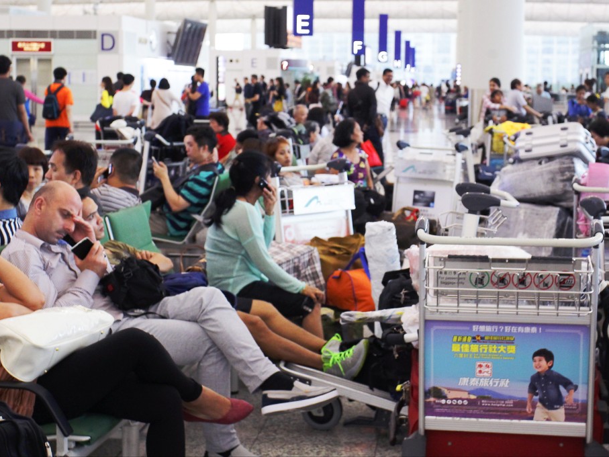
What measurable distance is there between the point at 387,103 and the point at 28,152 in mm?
13104

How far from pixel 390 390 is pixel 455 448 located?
32.1 inches

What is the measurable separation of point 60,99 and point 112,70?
14.6 metres

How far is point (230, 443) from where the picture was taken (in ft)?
11.1

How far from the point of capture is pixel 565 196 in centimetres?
541

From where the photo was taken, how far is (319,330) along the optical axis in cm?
436

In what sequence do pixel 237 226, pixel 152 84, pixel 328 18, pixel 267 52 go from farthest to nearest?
pixel 328 18, pixel 267 52, pixel 152 84, pixel 237 226

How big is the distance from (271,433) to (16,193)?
1442 millimetres

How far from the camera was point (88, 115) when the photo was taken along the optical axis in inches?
1018

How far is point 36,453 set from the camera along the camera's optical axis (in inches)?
97.4

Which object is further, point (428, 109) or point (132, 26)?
point (428, 109)

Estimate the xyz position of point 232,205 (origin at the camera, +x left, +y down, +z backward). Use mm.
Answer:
(337, -109, -4297)

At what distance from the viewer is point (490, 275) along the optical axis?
9.05 feet

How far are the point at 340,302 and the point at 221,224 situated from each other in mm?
817

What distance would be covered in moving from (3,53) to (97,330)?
24.6 meters

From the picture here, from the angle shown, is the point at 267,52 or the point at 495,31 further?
the point at 267,52

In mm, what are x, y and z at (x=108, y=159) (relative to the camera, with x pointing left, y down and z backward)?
(1729, -607, -8058)

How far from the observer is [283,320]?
4.09 m

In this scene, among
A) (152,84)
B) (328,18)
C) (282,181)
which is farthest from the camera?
(328,18)

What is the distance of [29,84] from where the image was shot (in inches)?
1027

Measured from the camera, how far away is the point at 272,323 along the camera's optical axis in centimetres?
405

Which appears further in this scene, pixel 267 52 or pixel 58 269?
pixel 267 52

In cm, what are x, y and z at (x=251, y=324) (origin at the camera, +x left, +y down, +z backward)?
(22, 41, -388)
